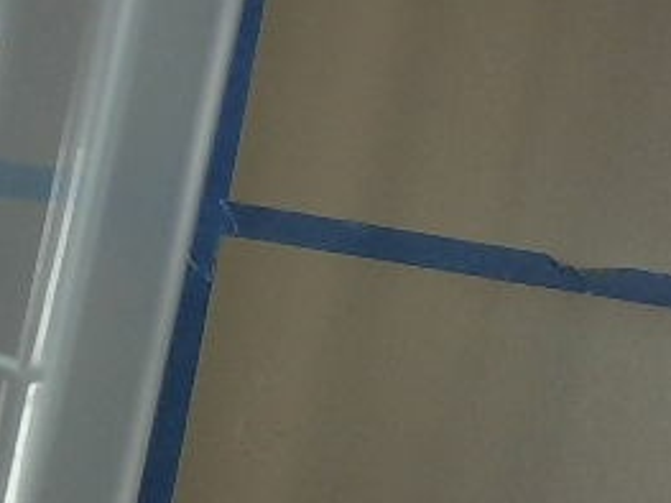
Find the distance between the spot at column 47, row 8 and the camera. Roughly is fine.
32 cm
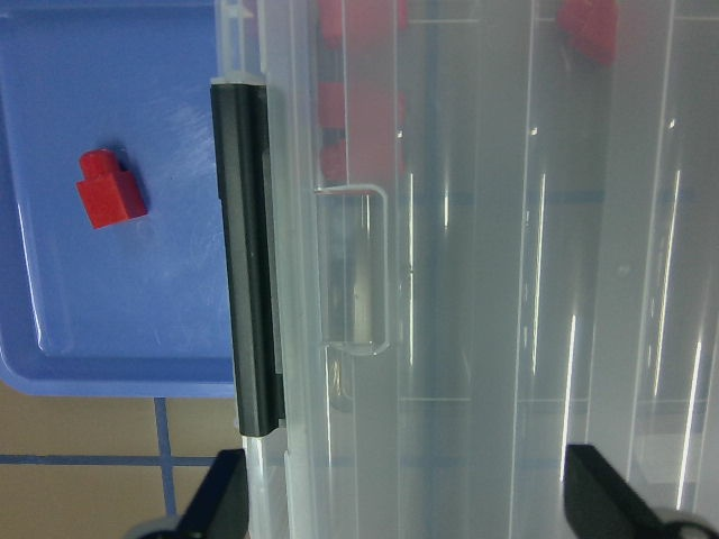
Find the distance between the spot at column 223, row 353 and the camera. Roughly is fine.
45 cm
